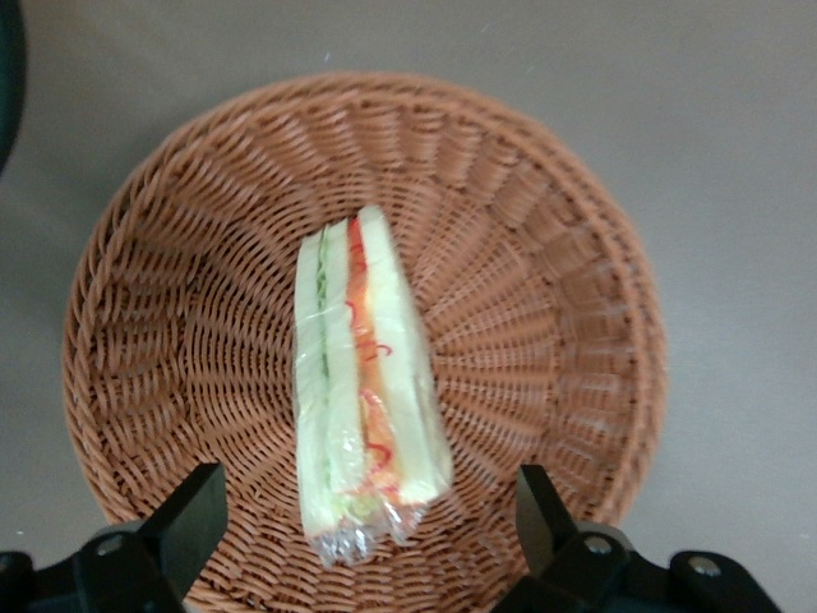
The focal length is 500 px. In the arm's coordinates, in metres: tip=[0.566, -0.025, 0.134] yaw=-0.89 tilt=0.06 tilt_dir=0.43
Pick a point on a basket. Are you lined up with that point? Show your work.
Basket: pixel (165, 332)
Going straight down, the gripper lands at: (376, 458)
Gap right in the picture ≈ -0.121 m
Gap up in the picture ≈ 0.031 m
Picture right, in the arm's axes = (cos(yaw), sin(yaw)) = (cos(-0.89), sin(-0.89)) = (0.629, -0.777)
Picture up, in the arm's axes = (-sin(yaw), cos(yaw)) = (0.777, 0.629)
Move = gap right * picture right + gap up * picture up = -0.121 * (0.629, -0.777) + 0.031 * (0.777, 0.629) = (-0.052, 0.114) m
New position = tip + move = (0.566, -0.025) + (-0.052, 0.114) = (0.514, 0.089) m
Distance to move = sqrt((-0.052)^2 + 0.114^2) = 0.125 m
Lined up (within 0.02 m)? 0.125 >= 0.02, so no
